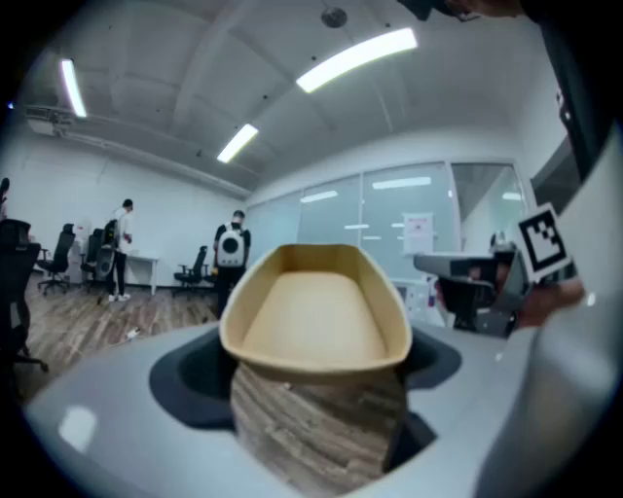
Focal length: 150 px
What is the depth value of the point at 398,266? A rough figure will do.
1.4 metres.
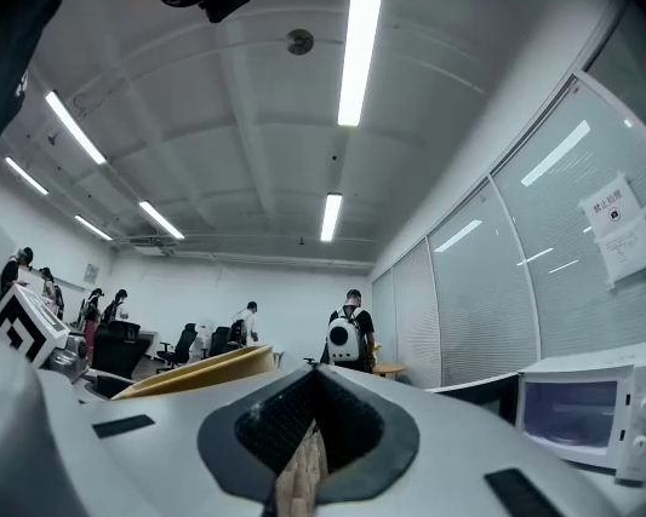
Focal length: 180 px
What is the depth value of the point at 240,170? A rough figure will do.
2.8 metres.
